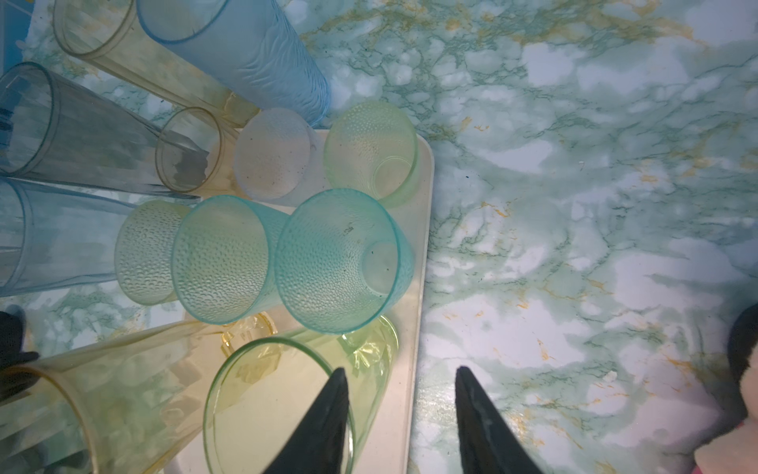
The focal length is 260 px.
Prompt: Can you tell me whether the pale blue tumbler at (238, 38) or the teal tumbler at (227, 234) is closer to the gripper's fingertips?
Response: teal tumbler

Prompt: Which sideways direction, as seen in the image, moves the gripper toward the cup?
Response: left

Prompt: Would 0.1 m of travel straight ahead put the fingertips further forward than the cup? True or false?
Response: false

